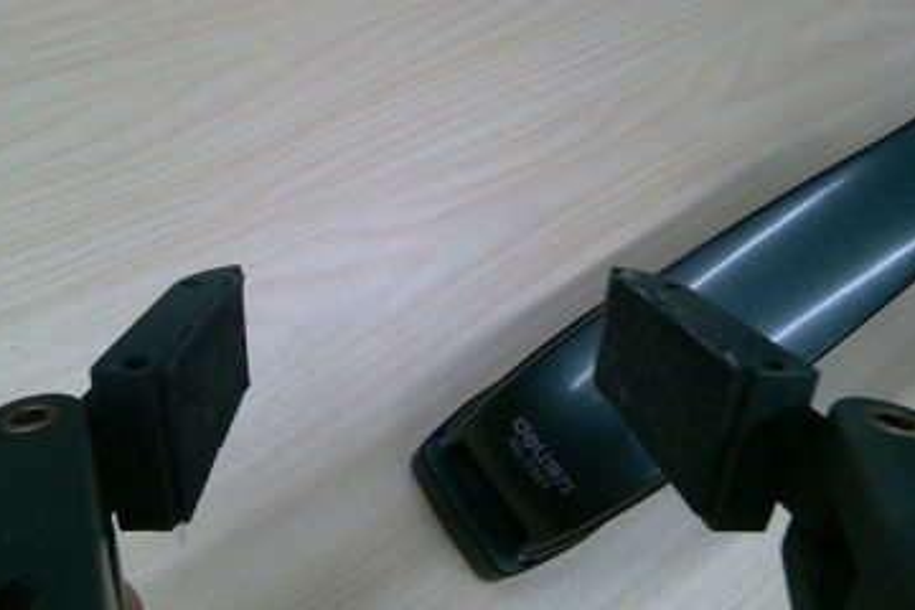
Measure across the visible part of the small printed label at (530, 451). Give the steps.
True size ≈ 2.1 cm
Edges: (513, 427), (562, 495)
Size in pixels = sqrt((562 - 513)^2 + (495 - 427)^2) = 84 px
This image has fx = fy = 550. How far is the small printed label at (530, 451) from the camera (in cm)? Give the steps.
Depth = focal length * true size / size in pixels = 550 * 2.1 / 84 = 13.8 cm
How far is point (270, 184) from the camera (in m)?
0.230
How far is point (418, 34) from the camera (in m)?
0.288
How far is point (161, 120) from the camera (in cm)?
24.2
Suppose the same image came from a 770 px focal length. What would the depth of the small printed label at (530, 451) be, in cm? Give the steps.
Depth = focal length * true size / size in pixels = 770 * 2.1 / 84 = 19.2 cm
